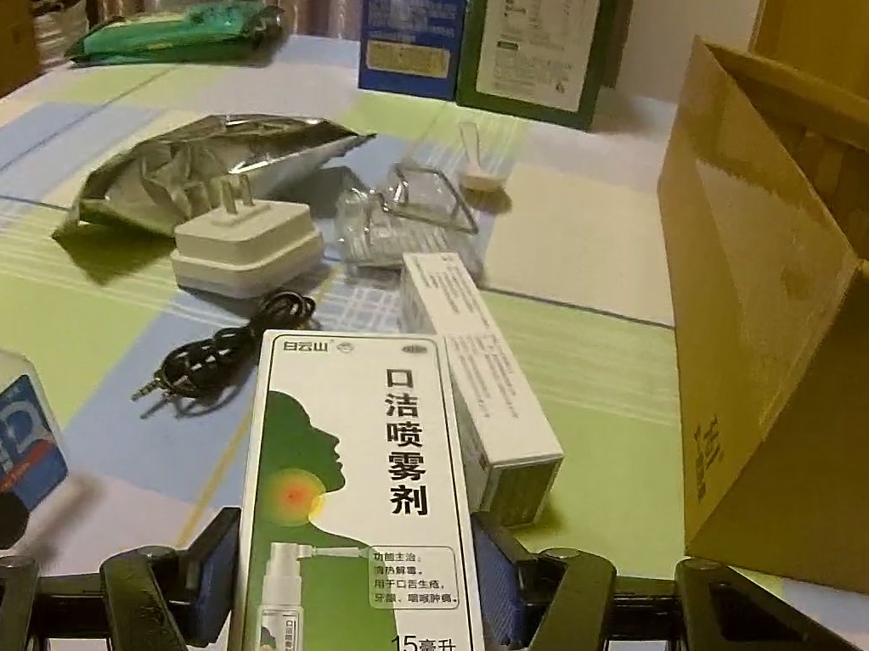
Query: How wide should I open the fingers to get around the white plug adapter?
[A] 12 cm
[B] 5 cm
[C] 7 cm
Result: C
Query: Which is at less depth: the cardboard box near [855, 304] or the white plug adapter?
[A] the cardboard box
[B] the white plug adapter
Result: A
Query: What is the true 3D distance from the white plug adapter near [241, 250] to the cardboard box near [855, 304]?
[A] 13 cm
[B] 25 cm
Result: B
